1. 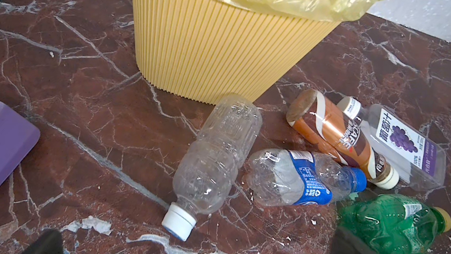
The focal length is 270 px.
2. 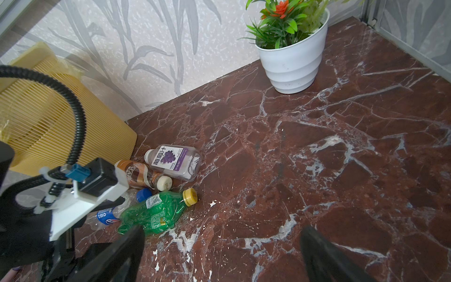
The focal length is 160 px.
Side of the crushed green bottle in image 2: left.
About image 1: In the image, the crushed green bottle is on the right.
